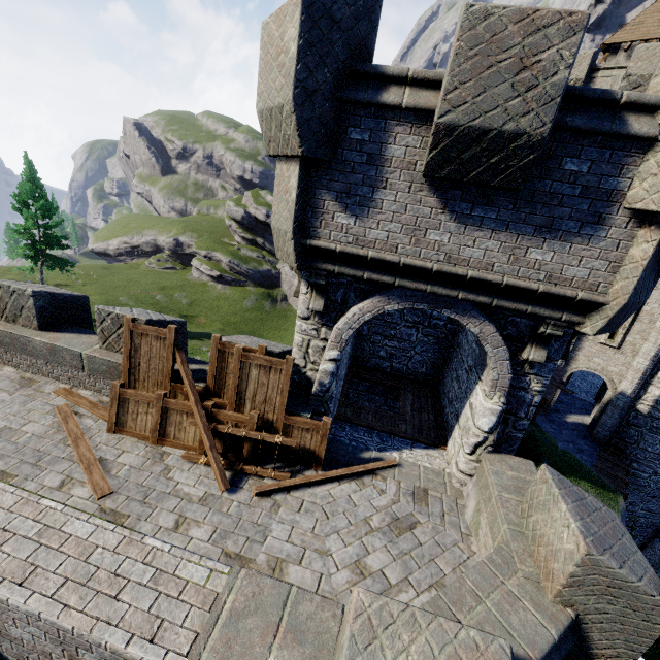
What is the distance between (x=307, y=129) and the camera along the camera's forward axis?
15.4ft

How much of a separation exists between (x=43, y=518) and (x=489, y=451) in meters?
7.02

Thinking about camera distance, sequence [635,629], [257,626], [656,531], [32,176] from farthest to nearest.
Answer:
[32,176], [656,531], [635,629], [257,626]

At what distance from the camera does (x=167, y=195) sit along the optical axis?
245ft

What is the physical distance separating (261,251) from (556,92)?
5996 centimetres

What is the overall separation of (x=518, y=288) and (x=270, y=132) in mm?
4632

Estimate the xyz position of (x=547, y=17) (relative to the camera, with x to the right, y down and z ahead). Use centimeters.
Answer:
(239, -345, 363)

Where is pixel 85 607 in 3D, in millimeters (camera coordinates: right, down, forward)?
(-2463, 2795, 3318)

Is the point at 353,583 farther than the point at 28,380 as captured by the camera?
No

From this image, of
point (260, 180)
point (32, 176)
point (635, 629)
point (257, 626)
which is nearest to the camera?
point (257, 626)

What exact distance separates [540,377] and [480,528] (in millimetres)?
2904

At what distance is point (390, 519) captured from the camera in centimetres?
596

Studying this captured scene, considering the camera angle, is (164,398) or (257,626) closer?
(257,626)

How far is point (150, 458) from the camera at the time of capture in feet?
20.9

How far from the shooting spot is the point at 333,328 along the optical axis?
6.36 meters

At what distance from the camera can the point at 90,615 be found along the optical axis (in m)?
3.27

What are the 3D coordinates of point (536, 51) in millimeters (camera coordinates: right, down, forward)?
(2347, -3167, 3746)

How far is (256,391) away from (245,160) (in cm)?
8180

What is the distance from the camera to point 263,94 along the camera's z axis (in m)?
5.14

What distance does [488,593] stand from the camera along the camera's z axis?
4.05 meters

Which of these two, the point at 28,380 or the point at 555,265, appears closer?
the point at 555,265

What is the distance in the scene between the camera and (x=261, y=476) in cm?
639

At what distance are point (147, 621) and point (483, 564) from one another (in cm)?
400
